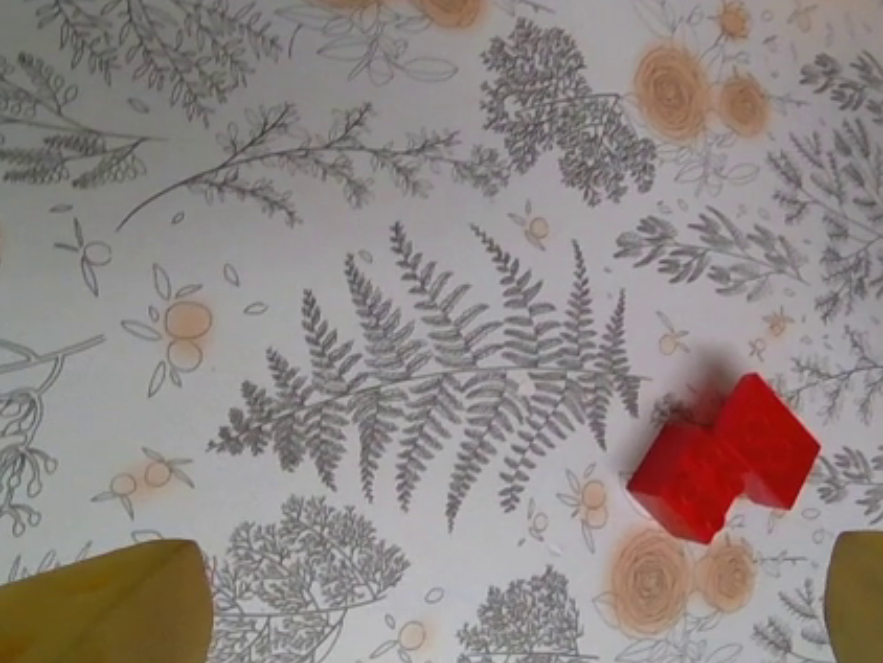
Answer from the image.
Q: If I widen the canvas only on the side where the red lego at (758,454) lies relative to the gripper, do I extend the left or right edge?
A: Right
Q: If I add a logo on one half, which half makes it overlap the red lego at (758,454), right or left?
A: Right
